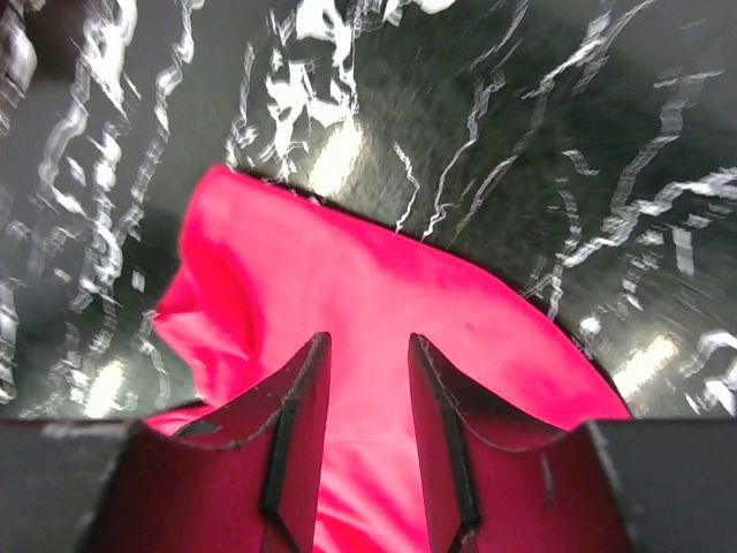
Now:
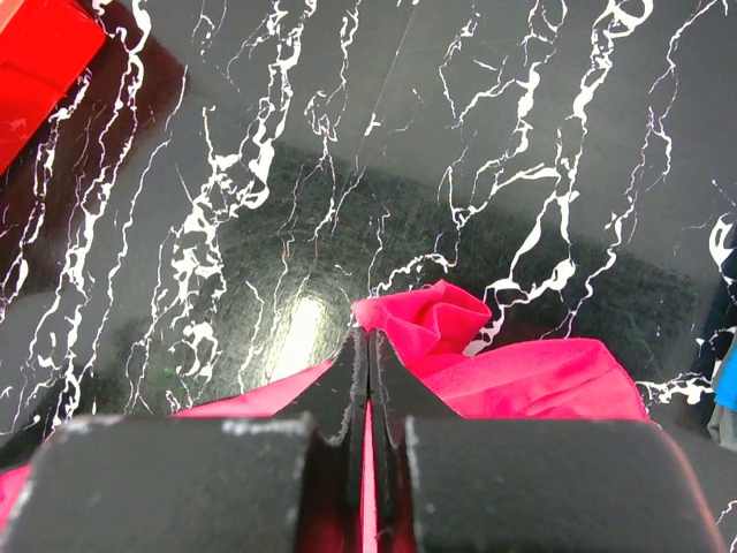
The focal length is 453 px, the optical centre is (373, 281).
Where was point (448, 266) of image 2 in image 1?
out of view
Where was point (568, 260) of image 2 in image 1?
out of view
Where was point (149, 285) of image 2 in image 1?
[225, 115]
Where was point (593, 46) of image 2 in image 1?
out of view
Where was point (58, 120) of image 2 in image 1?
out of view
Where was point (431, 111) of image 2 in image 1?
out of view
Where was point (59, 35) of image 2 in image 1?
out of view
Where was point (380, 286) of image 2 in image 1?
[641, 206]
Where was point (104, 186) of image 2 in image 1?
out of view
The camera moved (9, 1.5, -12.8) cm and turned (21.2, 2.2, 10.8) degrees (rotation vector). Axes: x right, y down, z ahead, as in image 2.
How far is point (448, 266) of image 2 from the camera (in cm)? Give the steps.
In image 1: out of view, so can't triangulate
Depth ≈ 29.6 cm
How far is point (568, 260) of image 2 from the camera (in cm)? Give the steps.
In image 1: out of view, so can't triangulate
Depth ≈ 27.8 cm
